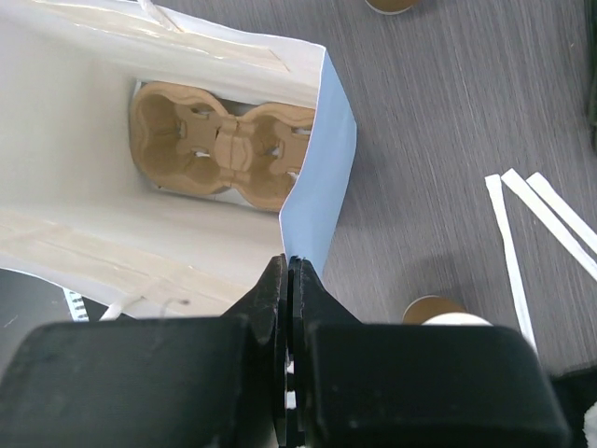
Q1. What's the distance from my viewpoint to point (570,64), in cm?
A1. 35.5 centimetres.

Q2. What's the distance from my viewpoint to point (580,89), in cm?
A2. 35.6 centimetres.

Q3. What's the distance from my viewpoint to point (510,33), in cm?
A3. 35.7 centimetres.

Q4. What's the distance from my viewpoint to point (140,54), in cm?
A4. 27.8 centimetres.

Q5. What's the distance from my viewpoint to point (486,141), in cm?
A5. 37.2 centimetres.

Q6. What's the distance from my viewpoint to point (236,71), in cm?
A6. 26.0 centimetres.

